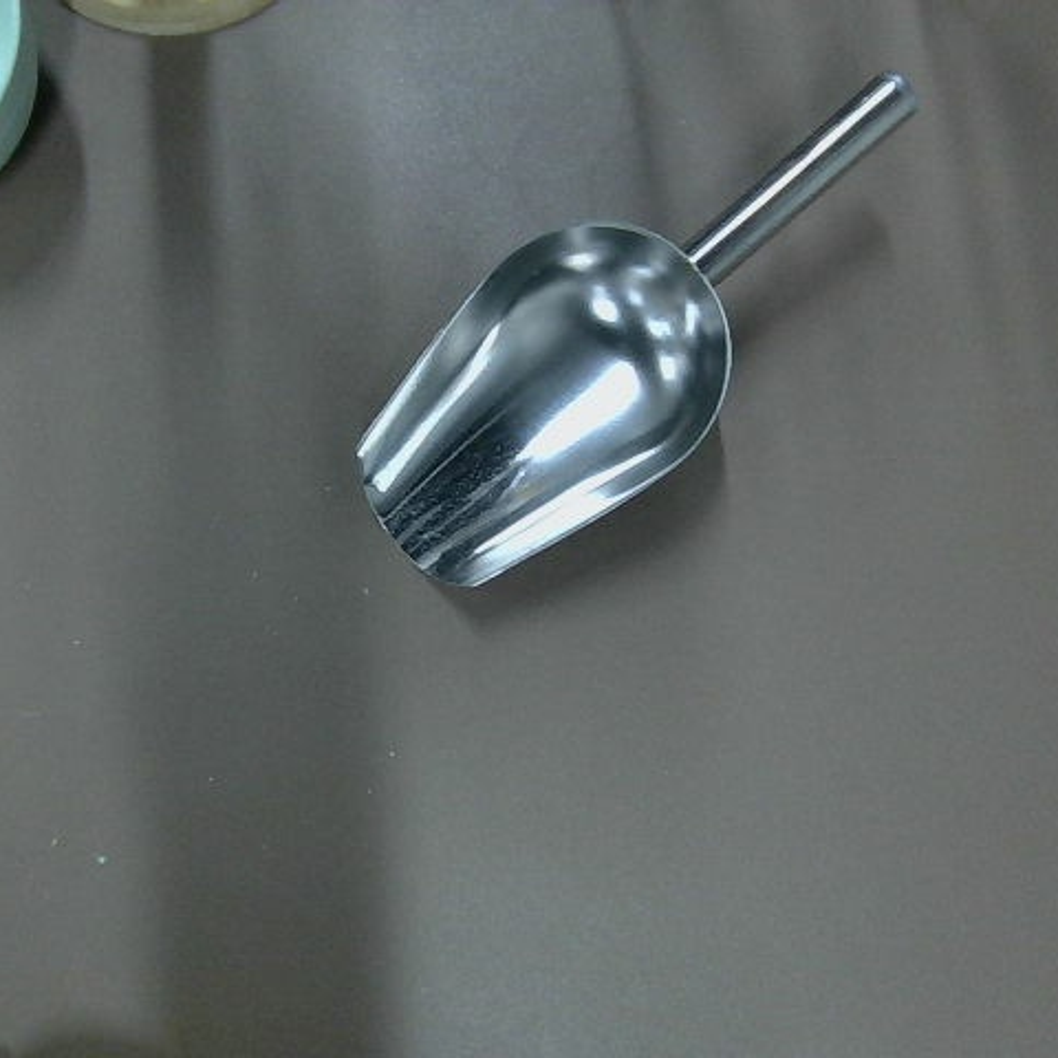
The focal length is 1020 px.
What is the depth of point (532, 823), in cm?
38.0
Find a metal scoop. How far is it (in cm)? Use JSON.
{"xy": [574, 380], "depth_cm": 36.7}
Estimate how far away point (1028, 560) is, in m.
0.380
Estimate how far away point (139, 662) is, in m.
0.394
